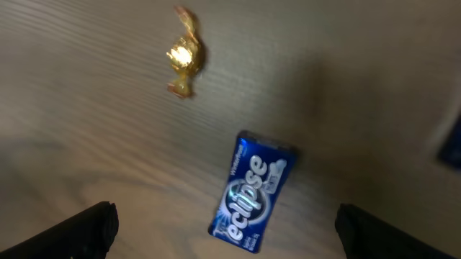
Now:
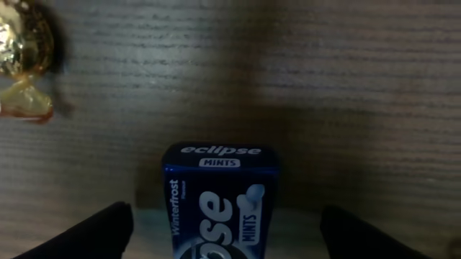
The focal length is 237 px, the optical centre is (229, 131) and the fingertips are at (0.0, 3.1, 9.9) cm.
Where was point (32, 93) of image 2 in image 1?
[185, 83]
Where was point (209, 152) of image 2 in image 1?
[262, 139]
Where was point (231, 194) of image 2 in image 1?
[268, 160]
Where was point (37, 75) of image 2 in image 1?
[190, 76]
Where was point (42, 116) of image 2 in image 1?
[184, 95]
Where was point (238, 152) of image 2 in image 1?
[277, 143]
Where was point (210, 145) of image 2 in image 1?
[262, 136]
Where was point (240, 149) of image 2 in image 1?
[279, 142]
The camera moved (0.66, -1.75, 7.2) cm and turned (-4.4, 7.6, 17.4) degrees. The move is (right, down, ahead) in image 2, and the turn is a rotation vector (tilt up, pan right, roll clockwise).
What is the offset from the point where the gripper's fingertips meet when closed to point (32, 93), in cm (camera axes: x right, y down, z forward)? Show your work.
Match in image 1: (185, 83)
Lens distortion: small
Without the rotation = (185, 83) rotated by (4.4, -7.6, -17.4) degrees = (135, 83)
Disparity in x = 135 - 32 = 103 px
Pixels from centre = 135 - 229 = -94 px
Depth = (focal length × move right - pixels from centre × move ahead) / disparity = (237 × 0.66 - (-94) × 7.2) / 103 = (156.42 - (-676.8)) / 103 = 833.22 / 103 = 8.1 cm
Right of the camera = (x - centre x) × depth / focal length = (32 - 229) × 8.1 / 237 = -6.7 cm
Down from the camera = (y - centre y) × depth / focal length = (93 - 131) × 8.1 / 237 = -1.3 cm
From the fingertips = (right, down, depth) - fingertips = (-6.7, -1.3, 8.1) - (0.0, 3.1, 9.9) = (-6.7, -4.4, -1.8) cm
Between the fingers? no
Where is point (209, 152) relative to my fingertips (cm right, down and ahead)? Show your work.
Match in image 1: (262, 139)
Lens distortion: small
Without the rotation = (262, 139) rotated by (4.4, -7.6, -17.4) degrees = (229, 116)
Disparity in y = 116 - 152 = -36 px
Pixels from centre = 116 - 131 = -15 px
Depth = (focal length × move down - pixels from centre × move ahead) / disparity = (237 × (-1.75) - (-15) × 7.2) / (-36) = (-414.75 - (-108)) / (-36) = -306.75 / (-36) = 8.5 cm
Right of the camera = (x - centre x) × depth / focal length = (209 - 229) × 8.5 / 237 = -0.7 cm
Down from the camera = (y - centre y) × depth / focal length = (152 - 131) × 8.5 / 237 = 0.8 cm
From the fingertips = (right, down, depth) - fingertips = (-0.7, 0.8, 8.5) - (0.0, 3.1, 9.9) = (-0.7, -2.3, -1.4) cm
Between the fingers? no
